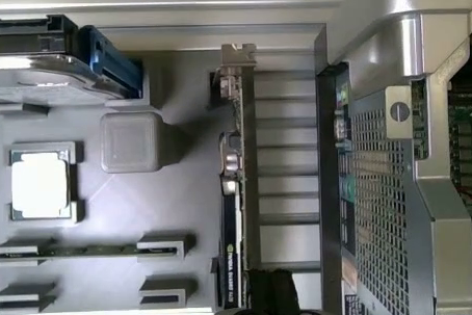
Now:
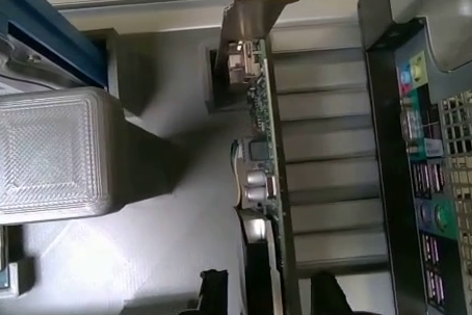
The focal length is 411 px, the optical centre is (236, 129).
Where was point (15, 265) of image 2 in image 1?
[74, 204]
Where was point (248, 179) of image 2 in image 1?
[227, 157]
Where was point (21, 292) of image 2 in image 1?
[77, 221]
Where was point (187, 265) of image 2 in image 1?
[186, 210]
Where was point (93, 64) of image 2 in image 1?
[134, 79]
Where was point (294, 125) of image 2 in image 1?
[266, 121]
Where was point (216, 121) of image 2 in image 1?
[211, 115]
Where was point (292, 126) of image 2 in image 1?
[264, 122]
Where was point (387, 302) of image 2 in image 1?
[316, 243]
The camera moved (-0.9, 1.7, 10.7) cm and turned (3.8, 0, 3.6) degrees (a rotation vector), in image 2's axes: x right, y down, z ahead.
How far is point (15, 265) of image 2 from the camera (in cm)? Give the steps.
Match in image 1: (74, 204)
Lens distortion: small
Without the rotation = (74, 204) rotated by (-3.8, 0, -3.6) degrees = (77, 243)
Disparity in x = 77 − 15 = 62 px
Pixels from centre = 77 − 236 = -159 px
Depth = (focal length × move right − pixels from centre × move ahead) / disparity = (411 × (-0.9) − (-159) × 10.7) / 62 = (-369.9 − (-1701.3)) / 62 = 1331.4 / 62 = 21.5 cm
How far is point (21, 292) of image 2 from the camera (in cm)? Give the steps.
Match in image 1: (77, 221)
Lens distortion: small
Without the rotation = (77, 221) rotated by (-3.8, 0, -3.6) degrees = (81, 260)
Disparity in x = 81 − 21 = 60 px
Pixels from centre = 81 − 236 = -155 px
Depth = (focal length × move right − pixels from centre × move ahead) / disparity = (411 × (-0.9) − (-155) × 10.7) / 60 = (-369.9 − (-1658.5)) / 60 = 1288.6 / 60 = 21.5 cm
